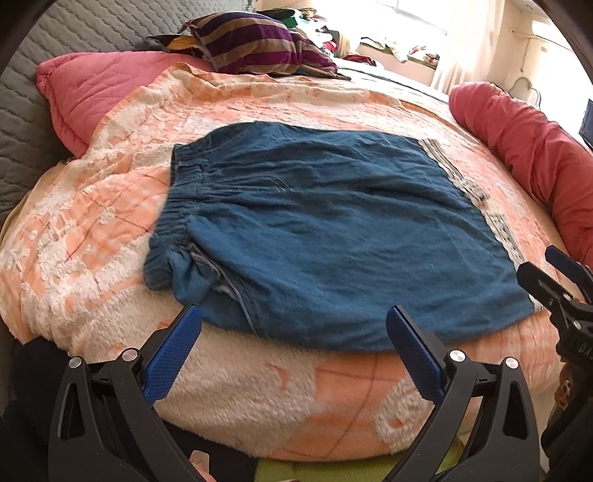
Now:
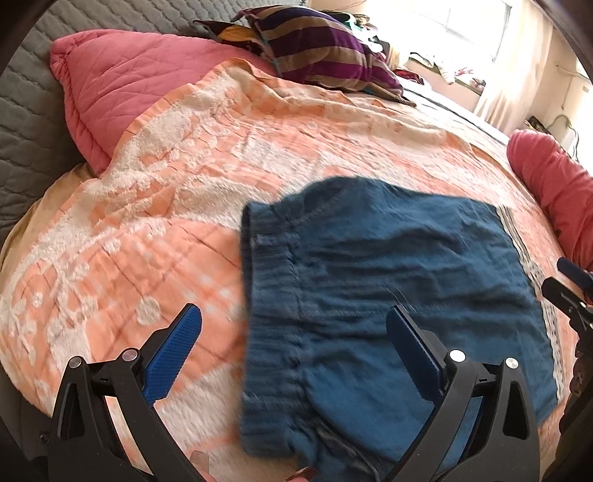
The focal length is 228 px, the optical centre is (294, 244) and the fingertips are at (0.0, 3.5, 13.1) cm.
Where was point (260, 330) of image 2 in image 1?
[170, 204]
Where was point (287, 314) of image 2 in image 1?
[188, 194]
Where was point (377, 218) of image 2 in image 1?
[267, 141]
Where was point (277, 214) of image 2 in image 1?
[192, 148]
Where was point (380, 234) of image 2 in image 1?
[266, 149]
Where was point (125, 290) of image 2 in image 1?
[95, 210]
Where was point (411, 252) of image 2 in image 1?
[295, 158]
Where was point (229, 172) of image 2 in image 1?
[170, 139]
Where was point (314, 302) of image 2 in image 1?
[207, 186]
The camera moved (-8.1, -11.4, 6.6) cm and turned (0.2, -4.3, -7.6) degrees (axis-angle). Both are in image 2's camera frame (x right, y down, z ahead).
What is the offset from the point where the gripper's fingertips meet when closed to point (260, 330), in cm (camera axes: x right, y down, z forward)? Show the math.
Same point in image 1: (170, 204)
Lens distortion: too large to triangulate
Depth by eye ~ 14.7 cm
Right of the camera ~ -2.3 cm
Down from the camera ~ 5.9 cm
From the fingertips = (right, down, depth) - fingertips = (-2.3, 5.9, 14.7) - (0.0, 3.5, 13.1) = (-2.3, 2.4, 1.6) cm
Between the fingers? no
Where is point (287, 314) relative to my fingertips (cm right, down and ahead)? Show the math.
Same point in image 1: (188, 194)
Lens distortion: too large to triangulate
Depth by eye ~ 15.6 cm
Right of the camera = (x - centre x) * depth / focal length = (287 - 294) * 15.6 / 228 = -0.5 cm
Down from the camera = (y - centre y) * depth / focal length = (314 - 244) * 15.6 / 228 = 4.8 cm
From the fingertips = (right, down, depth) - fingertips = (-0.5, 4.8, 15.6) - (0.0, 3.5, 13.1) = (-0.5, 1.3, 2.5) cm
Between the fingers? no
